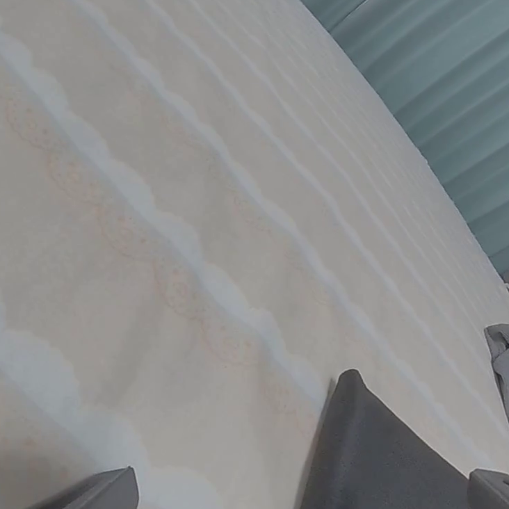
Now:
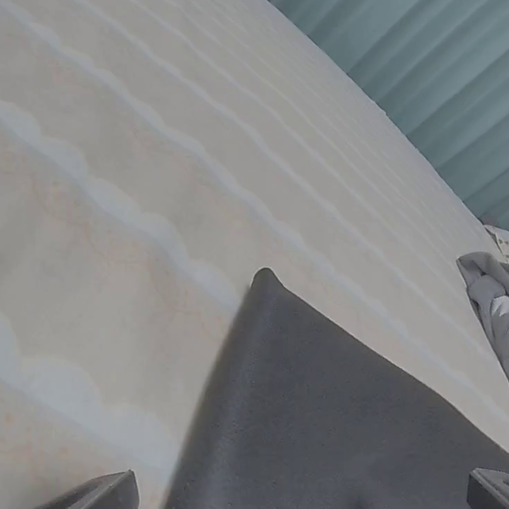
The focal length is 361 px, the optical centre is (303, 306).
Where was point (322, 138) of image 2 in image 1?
[381, 203]
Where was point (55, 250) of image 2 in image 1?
[177, 351]
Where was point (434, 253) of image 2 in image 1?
[467, 325]
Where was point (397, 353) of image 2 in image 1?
[437, 438]
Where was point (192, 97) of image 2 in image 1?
[279, 162]
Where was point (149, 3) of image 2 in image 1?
[236, 43]
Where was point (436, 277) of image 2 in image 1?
[468, 352]
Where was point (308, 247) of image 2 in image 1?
[374, 333]
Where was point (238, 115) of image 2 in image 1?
[316, 182]
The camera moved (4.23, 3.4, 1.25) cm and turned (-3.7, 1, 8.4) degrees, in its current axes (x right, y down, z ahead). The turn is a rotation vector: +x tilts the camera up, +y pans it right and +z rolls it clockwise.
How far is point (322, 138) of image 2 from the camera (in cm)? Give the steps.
In image 1: (381, 203)
Lens distortion: too large to triangulate
Depth by eye ≈ 39.6 cm
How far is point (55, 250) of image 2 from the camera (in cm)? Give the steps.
In image 1: (177, 351)
Lens distortion: too large to triangulate
Depth by eye ≈ 11.1 cm
